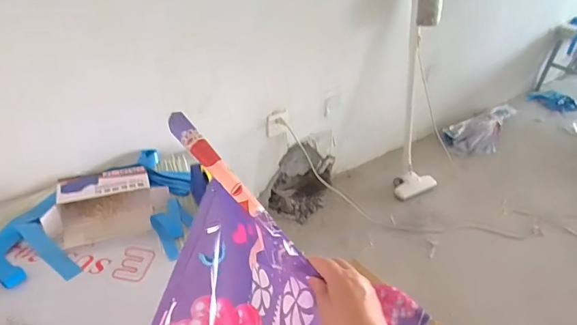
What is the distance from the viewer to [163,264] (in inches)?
35.31

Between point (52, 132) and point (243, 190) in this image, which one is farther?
point (52, 132)

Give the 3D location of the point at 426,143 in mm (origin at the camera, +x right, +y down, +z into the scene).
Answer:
(624, -85, 1851)

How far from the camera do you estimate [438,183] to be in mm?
1876

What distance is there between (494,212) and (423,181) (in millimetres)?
321

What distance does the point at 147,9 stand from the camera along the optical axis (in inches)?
55.01

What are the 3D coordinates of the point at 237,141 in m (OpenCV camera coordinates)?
(-0.184, -0.074, 1.462)

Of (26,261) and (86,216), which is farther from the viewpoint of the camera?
(86,216)

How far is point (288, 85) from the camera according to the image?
155.5cm

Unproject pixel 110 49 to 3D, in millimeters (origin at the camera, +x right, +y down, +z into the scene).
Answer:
(-592, -376, 1364)

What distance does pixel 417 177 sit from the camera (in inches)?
74.30

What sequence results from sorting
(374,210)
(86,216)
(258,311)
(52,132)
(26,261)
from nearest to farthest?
(258,311), (26,261), (86,216), (52,132), (374,210)

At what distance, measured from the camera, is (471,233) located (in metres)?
1.830

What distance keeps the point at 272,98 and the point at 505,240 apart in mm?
1155

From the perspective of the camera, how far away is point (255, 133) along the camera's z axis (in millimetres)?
1483

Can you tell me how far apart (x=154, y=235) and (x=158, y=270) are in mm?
106

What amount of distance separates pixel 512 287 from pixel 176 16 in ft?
5.656

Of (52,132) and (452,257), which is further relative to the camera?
(452,257)

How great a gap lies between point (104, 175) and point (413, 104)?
125.1cm

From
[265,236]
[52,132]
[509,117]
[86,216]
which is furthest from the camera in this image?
[509,117]

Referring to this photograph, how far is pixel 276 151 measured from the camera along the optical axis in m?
1.580

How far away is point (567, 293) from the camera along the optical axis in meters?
1.582

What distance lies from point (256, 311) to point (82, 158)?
3.113 feet
